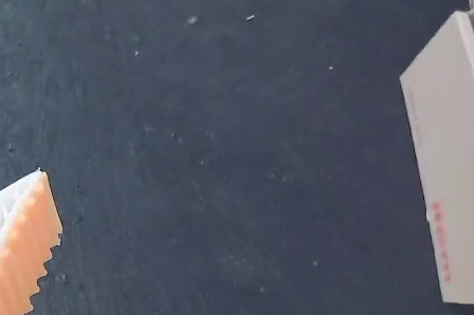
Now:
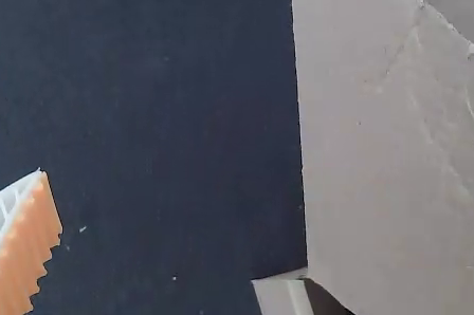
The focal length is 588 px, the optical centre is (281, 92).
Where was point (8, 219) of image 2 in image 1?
on the gripper
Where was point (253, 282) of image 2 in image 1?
[400, 81]
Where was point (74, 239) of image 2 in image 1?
[242, 27]
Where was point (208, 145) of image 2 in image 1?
out of view
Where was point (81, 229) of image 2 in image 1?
[250, 20]
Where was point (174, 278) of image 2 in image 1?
[330, 69]
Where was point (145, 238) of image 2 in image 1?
[308, 32]
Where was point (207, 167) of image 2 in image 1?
out of view
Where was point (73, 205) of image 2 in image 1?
[245, 0]
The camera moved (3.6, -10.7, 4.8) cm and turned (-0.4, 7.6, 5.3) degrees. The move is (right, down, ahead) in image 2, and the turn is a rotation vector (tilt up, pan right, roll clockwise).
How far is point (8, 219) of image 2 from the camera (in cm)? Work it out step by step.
In image 1: it moves with the camera, so can't triangulate
Depth ≈ 10.5 cm
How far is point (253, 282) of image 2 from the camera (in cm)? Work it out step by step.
In image 1: (400, 81)
Lens distortion: too large to triangulate
Depth ≈ 27.7 cm
